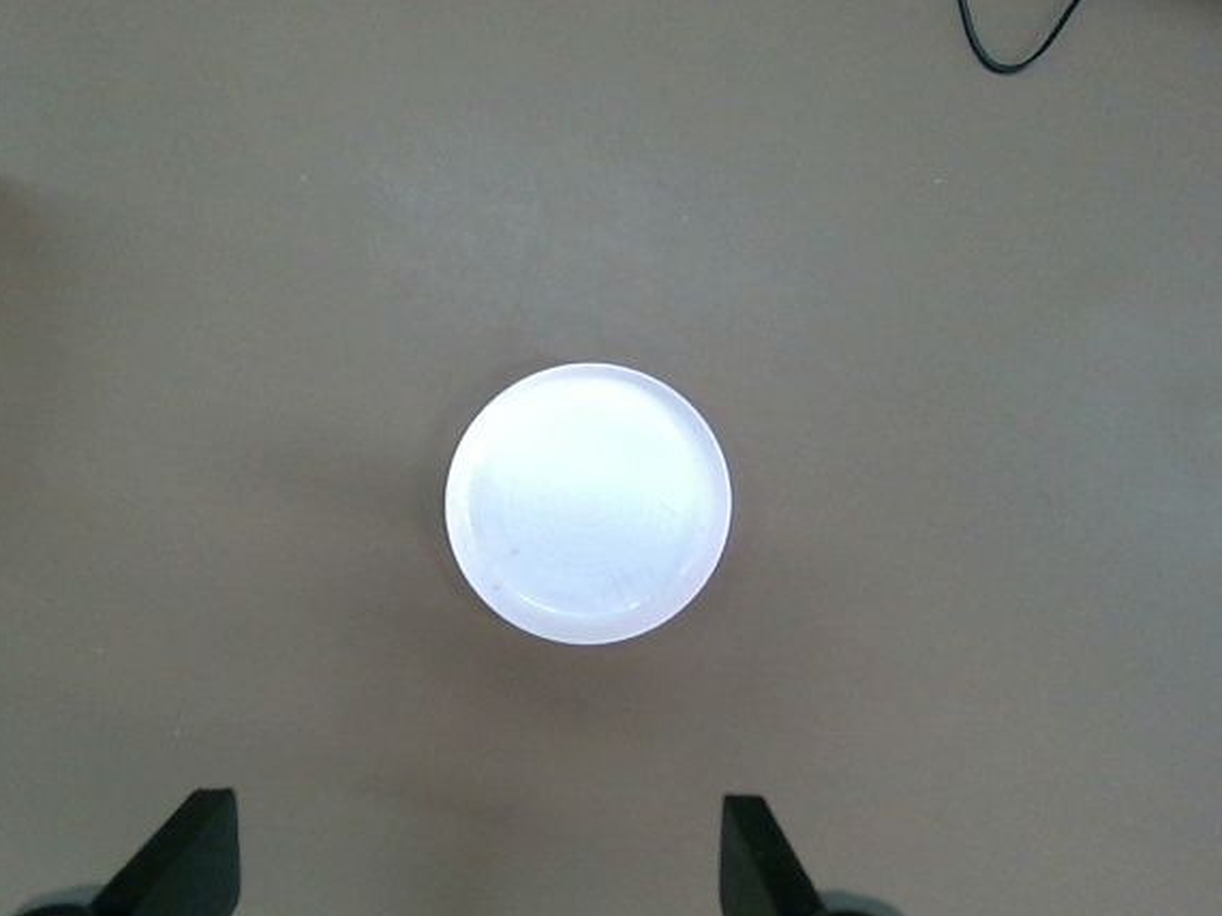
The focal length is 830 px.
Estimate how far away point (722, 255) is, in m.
0.530
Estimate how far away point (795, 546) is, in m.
0.564
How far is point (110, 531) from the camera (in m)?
0.562
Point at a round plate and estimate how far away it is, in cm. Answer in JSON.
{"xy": [587, 482], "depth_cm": 55.0}
